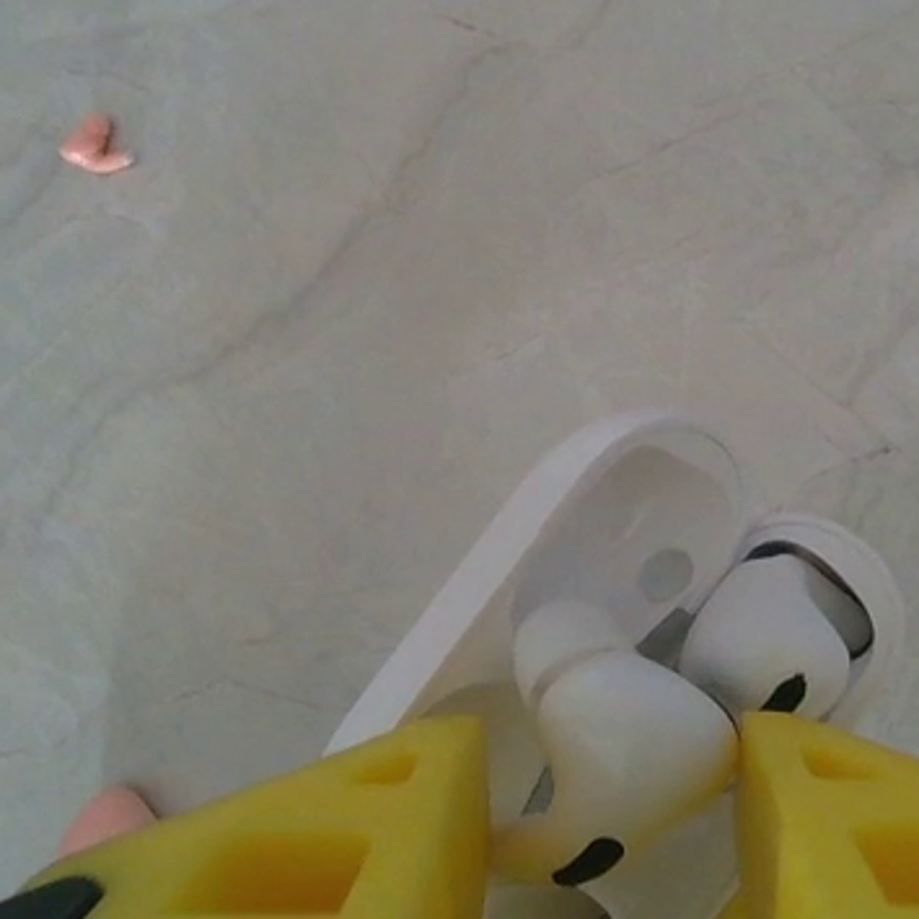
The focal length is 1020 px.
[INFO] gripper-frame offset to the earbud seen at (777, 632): 1.6 cm right, 1.1 cm up, 0.5 cm forward.
